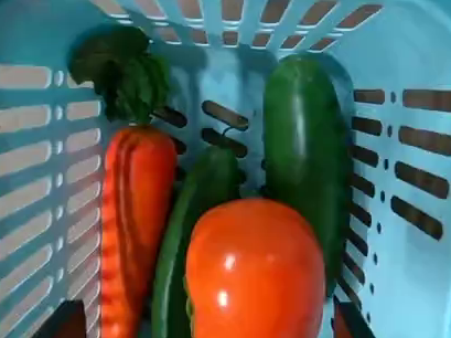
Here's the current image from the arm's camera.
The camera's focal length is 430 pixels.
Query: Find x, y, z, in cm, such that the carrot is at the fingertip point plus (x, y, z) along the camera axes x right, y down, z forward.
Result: -5.2, -0.9, 9.6
